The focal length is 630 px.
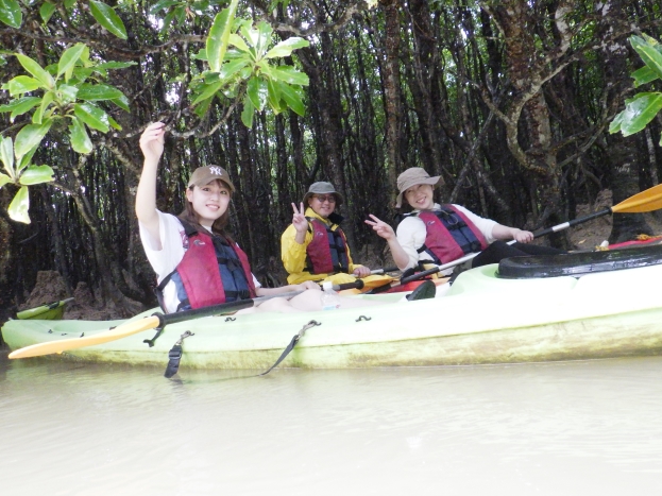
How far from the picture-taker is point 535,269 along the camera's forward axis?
221cm

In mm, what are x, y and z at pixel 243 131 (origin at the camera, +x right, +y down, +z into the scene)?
(-766, -1027, 5486)

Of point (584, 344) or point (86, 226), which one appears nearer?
point (584, 344)

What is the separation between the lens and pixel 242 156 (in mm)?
5660

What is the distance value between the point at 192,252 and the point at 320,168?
4.07m

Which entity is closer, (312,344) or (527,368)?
(527,368)

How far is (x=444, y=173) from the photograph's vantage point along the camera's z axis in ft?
17.2

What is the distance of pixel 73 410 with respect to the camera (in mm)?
2069

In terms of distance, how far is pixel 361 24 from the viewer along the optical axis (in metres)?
5.81

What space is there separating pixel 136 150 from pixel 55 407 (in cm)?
220

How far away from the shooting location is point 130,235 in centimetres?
464

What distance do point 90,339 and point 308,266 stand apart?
1.74 meters

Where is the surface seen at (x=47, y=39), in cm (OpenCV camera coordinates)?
(-104, -76, 227)

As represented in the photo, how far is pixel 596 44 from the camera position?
3.63m

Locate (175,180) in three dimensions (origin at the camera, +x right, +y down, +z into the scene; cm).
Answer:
(-107, -47, 429)

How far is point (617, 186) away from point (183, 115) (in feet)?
8.87

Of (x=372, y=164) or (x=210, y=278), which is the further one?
(x=372, y=164)

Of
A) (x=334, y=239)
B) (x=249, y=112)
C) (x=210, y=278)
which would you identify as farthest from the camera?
(x=334, y=239)

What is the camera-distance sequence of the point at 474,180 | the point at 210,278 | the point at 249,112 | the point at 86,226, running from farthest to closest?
the point at 86,226 → the point at 474,180 → the point at 210,278 → the point at 249,112

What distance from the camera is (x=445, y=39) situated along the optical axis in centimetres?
526

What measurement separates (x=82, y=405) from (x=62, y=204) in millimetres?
5967

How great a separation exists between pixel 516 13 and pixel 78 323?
3.16 meters

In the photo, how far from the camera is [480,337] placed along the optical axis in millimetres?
2110
